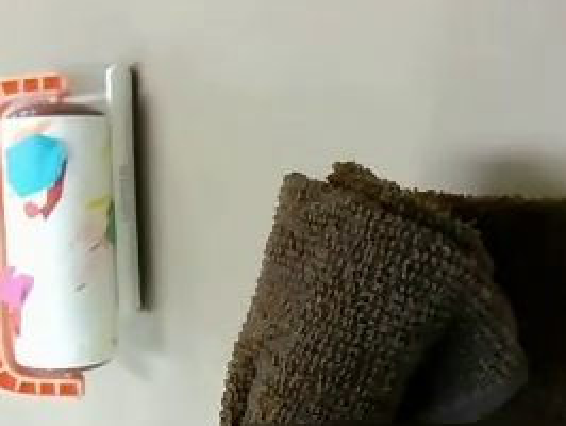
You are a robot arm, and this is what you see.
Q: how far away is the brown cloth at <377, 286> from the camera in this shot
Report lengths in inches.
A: The brown cloth at <377, 286> sits about 4.9 inches away.
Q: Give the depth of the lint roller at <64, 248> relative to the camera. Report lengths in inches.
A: Estimated at 11.9 inches.
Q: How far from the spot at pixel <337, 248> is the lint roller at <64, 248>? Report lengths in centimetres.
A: Approximately 19.8 centimetres.
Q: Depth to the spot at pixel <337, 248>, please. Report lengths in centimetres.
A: I'd say 12.9 centimetres.
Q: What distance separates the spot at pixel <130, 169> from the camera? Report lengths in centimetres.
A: Roughly 32.7 centimetres.
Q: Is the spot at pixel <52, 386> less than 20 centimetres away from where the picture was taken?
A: No
